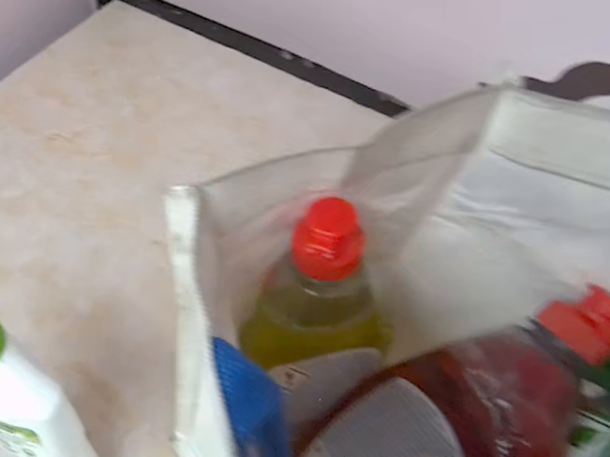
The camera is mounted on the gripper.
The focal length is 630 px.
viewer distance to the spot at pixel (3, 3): 70 cm
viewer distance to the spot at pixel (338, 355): 34 cm
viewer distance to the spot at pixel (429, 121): 32 cm
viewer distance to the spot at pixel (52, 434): 30 cm
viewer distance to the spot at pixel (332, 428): 37 cm
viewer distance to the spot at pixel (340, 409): 37 cm
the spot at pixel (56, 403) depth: 29 cm
